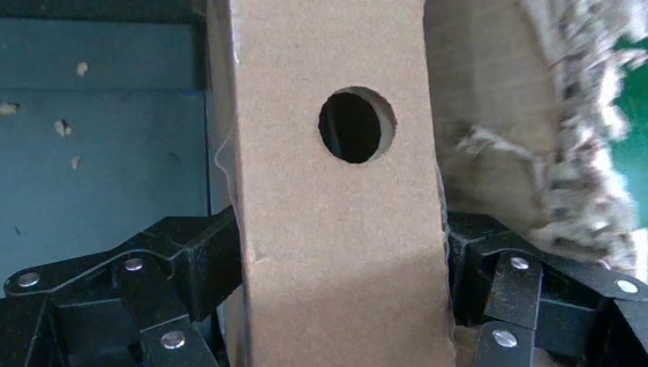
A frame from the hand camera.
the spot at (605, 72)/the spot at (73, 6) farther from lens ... The spot at (73, 6)
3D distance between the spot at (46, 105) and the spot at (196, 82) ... 0.091 m
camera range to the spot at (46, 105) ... 0.295 m
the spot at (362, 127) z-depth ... 0.128 m
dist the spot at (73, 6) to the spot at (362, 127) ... 0.209 m
